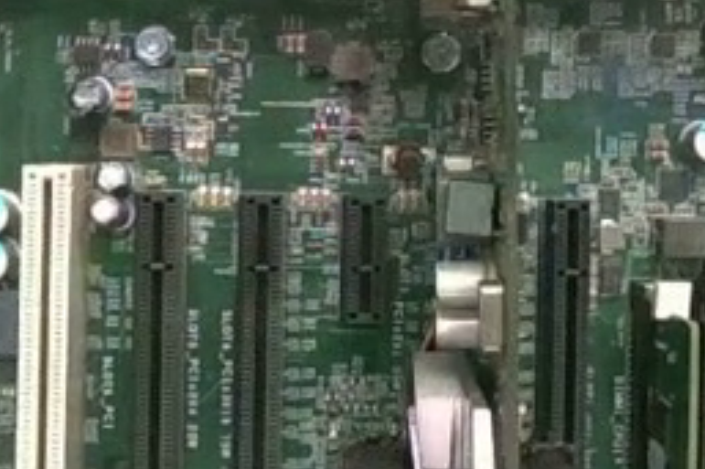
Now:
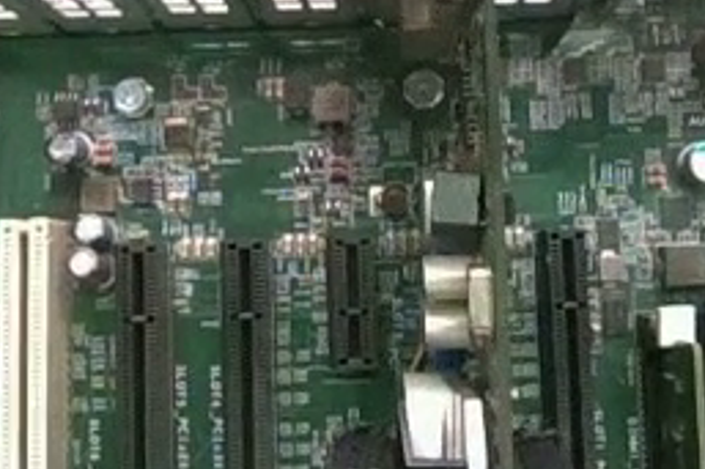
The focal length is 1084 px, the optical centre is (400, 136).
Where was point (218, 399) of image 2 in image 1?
[228, 342]
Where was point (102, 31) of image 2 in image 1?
out of view
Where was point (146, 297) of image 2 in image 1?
[165, 245]
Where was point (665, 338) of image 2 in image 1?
[660, 311]
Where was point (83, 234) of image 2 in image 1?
[106, 183]
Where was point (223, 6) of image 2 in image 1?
out of view
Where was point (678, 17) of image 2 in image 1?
out of view
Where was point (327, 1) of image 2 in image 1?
out of view
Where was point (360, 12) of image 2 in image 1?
out of view
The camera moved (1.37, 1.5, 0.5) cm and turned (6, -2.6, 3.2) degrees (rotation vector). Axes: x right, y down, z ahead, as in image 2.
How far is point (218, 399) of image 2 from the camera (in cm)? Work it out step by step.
Match in image 1: (228, 342)
Lens distortion: small
Corrected for the turn = (228, 342) rotated by (-6, 2.6, -3.2) degrees = (289, 469)
Parallax in x = 289 - 218 = 71 px
Pixels from centre = 289 - 400 = -111 px
Depth = (focal length * move right - pixels from centre * move ahead) / parallax = (1084 * 1.37 - (-111) * 0.5) / 71 = (1485.08 - (-55.5)) / 71 = 1540.58 / 71 = 21.7 cm
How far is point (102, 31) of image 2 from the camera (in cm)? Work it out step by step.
Match in image 1: out of view, so can't triangulate
Estimated depth: about 21.8 cm
